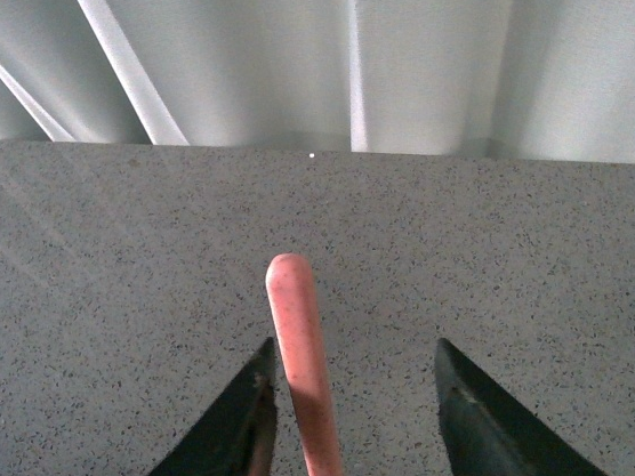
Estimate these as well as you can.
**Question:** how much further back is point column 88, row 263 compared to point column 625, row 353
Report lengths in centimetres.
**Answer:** Looks like 10.3 cm.

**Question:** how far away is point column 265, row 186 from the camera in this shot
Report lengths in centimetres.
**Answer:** Somewhere near 39.1 cm.

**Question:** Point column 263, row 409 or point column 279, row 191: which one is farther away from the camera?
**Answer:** I think point column 279, row 191.

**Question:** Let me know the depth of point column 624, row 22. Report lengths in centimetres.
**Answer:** About 27.3 cm.

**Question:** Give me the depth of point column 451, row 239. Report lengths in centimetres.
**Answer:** Roughly 33.1 cm from the viewpoint.

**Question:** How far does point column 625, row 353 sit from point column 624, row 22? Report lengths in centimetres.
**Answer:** ~19.6 cm

